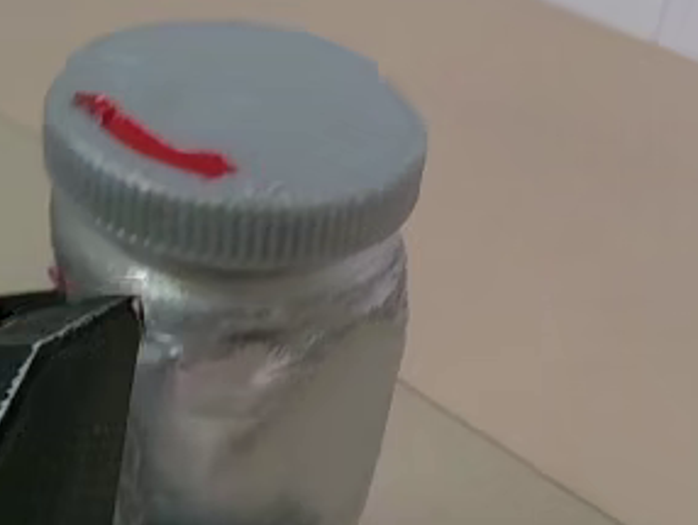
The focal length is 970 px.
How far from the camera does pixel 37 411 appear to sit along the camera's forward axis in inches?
2.81

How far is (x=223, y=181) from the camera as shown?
0.352ft

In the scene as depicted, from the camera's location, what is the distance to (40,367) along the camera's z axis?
0.07 m

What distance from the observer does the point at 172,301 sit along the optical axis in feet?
0.37

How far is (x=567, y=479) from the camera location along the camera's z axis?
30.8 centimetres

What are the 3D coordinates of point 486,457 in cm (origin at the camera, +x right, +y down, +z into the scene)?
(4.5, 6.4, 31.6)

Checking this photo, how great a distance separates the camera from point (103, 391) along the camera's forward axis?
0.09 meters

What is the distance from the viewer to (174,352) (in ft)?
0.38

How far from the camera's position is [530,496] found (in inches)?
11.92

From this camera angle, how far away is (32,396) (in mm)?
71
